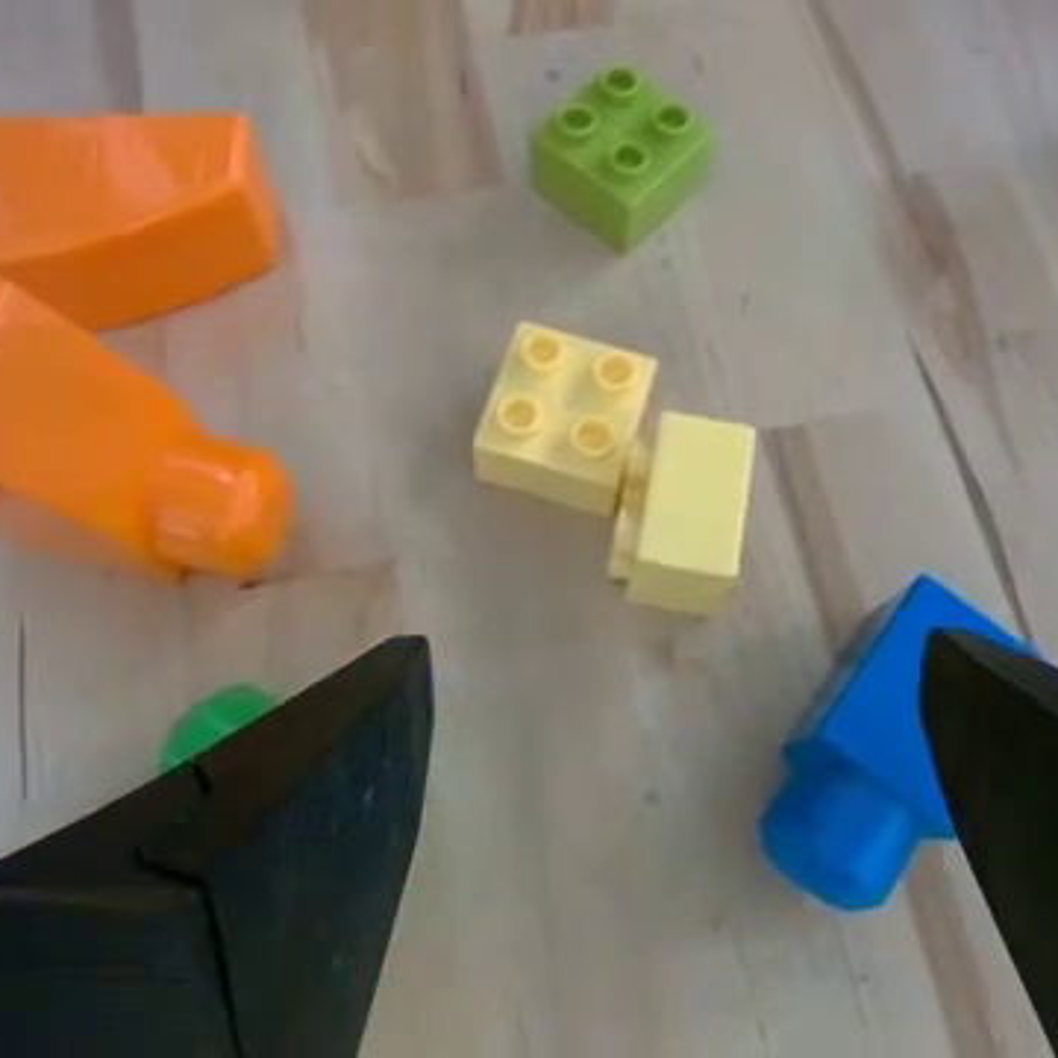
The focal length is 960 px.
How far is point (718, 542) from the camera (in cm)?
18.0
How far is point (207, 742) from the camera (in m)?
0.17
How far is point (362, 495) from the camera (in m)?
0.21
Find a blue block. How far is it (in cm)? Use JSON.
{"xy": [859, 806], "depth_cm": 16.7}
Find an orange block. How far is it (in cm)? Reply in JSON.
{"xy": [116, 210], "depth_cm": 19.7}
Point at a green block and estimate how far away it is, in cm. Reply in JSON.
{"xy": [624, 145], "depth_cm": 22.2}
